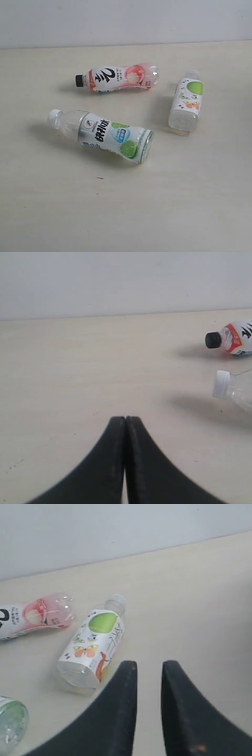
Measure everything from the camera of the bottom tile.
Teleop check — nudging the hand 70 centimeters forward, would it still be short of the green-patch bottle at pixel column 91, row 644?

no

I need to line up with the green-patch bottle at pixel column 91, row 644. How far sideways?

8.3 centimeters left

